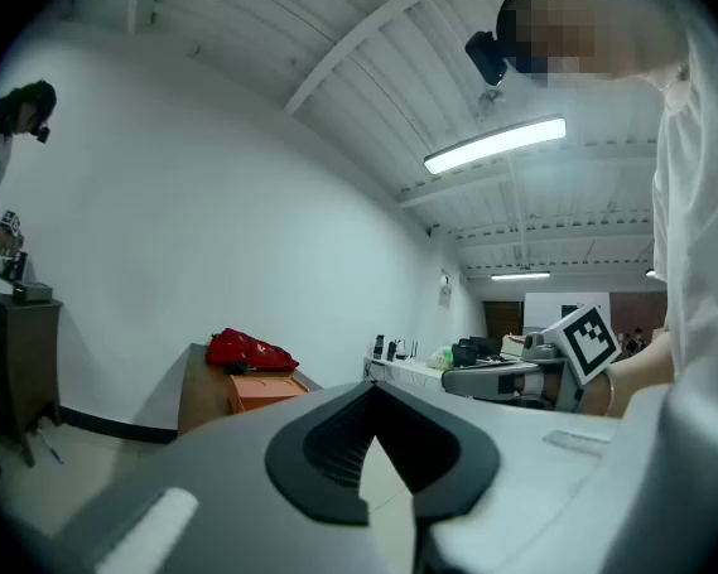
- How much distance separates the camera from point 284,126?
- Depth: 130.4 centimeters.
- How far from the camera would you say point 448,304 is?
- That's 288.0 centimeters.
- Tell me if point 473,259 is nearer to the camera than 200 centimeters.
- no
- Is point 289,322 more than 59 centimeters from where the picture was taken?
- yes
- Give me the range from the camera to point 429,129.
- Roughly 141.4 centimeters from the viewpoint.
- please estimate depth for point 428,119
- Roughly 132.0 centimeters from the viewpoint.
